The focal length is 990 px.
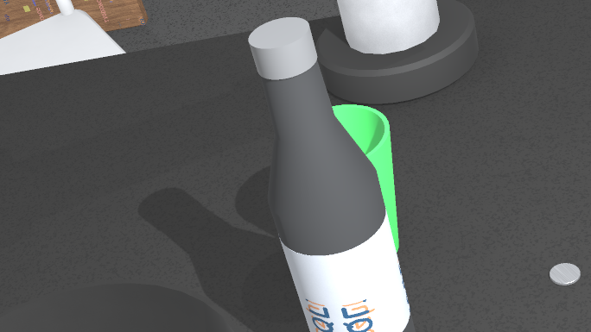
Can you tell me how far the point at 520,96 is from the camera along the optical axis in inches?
31.39

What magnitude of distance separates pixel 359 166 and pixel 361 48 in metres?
0.356

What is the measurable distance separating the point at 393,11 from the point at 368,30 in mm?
28

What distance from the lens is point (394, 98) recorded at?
2.709 feet

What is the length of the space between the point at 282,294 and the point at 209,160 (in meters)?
0.196

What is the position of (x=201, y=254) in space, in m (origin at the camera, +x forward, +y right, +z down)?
(0.729, -0.069, 0.066)

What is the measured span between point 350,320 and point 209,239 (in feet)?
0.746

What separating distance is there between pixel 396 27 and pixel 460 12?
76 millimetres

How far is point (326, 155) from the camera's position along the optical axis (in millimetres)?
491

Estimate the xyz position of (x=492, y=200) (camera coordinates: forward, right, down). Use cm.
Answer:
(69.8, 14.0, 2.5)

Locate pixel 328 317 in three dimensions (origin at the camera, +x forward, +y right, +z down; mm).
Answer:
(540, 18, 84)

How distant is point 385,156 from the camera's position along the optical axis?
2.047 ft

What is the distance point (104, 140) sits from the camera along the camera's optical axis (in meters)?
0.903

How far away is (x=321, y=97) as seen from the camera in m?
0.482

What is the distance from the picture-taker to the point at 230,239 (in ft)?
2.413

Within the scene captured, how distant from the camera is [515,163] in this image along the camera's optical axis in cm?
72.7

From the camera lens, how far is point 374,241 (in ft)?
1.698
